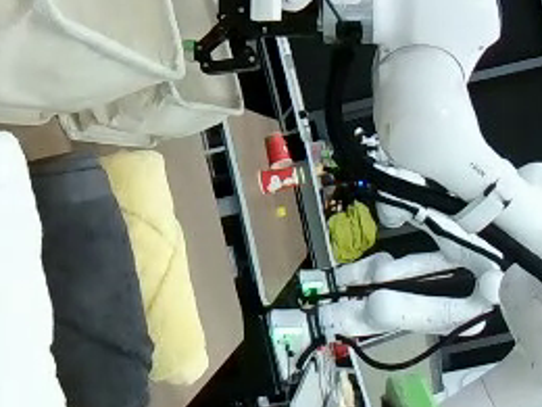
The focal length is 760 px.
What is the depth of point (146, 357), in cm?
56.3
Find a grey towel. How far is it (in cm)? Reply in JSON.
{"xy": [101, 347], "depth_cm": 53.7}
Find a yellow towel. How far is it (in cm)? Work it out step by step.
Location: (136, 174)
Edges: (132, 154), (184, 382)
Size in pixels = √((184 - 132)² + (382 - 154)²) = 234 px
Physical size ≈ 21.7 cm
Depth = focal length · physical size / size in pixels = 760 · 21.7 / 234 = 70.5 cm
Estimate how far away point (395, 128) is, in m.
0.694
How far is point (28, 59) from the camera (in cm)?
42.4
